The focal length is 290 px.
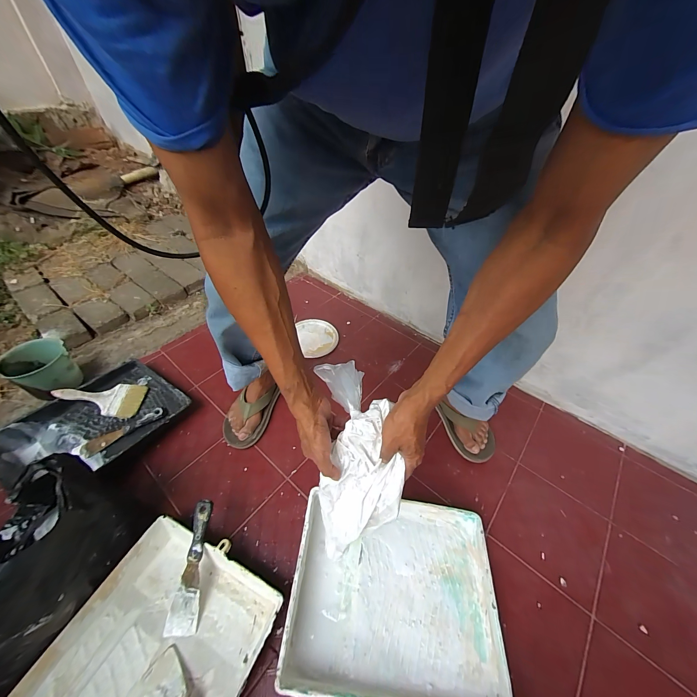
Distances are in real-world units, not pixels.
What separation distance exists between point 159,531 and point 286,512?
242mm

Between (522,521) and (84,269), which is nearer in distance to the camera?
(522,521)

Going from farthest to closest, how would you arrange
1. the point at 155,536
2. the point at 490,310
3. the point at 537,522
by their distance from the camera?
the point at 537,522, the point at 155,536, the point at 490,310

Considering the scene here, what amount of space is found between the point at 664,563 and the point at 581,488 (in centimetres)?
17.0

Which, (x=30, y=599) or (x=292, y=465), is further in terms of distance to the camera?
(x=292, y=465)

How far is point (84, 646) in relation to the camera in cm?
46.5

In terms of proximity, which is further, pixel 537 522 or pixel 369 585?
pixel 537 522

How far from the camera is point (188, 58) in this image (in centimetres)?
17.8

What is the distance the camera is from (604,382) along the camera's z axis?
28.18 inches

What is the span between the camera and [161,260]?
1304mm

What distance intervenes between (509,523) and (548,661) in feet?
0.683

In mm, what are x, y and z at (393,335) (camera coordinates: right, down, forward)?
(163, -46, 1056)

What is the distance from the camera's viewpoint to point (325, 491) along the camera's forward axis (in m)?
0.429

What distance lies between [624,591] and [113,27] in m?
1.004

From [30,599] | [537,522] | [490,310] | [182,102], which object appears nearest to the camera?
[182,102]

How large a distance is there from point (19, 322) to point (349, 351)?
1.222 m

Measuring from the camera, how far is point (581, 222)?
0.229 metres

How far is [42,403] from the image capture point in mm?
826

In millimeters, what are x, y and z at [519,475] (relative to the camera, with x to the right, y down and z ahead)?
(416, 309, 712)

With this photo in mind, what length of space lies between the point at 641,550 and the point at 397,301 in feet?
2.808

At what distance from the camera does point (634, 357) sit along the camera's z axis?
0.641 meters

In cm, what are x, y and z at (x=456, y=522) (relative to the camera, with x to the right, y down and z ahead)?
(22.7, 36.8, 61.6)

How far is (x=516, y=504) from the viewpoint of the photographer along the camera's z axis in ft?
2.189
